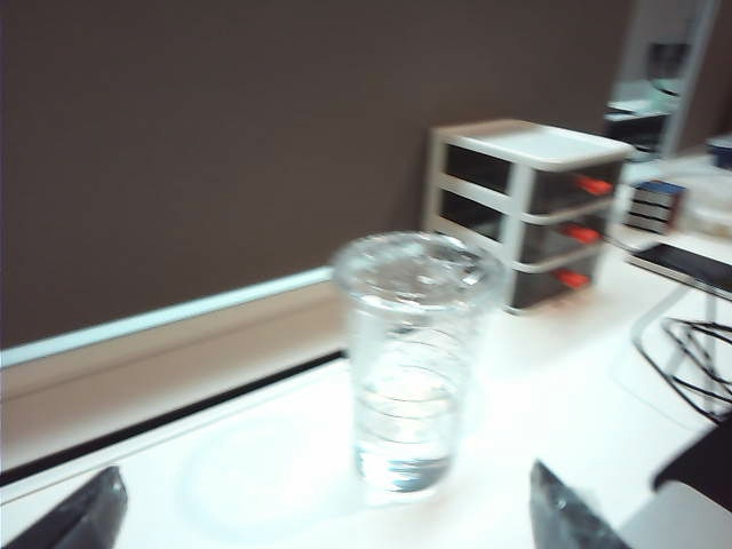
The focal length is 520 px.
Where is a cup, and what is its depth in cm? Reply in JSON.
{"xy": [418, 291], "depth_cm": 26.2}
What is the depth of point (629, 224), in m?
0.752
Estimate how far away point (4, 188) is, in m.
0.376
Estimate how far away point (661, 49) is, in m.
1.149
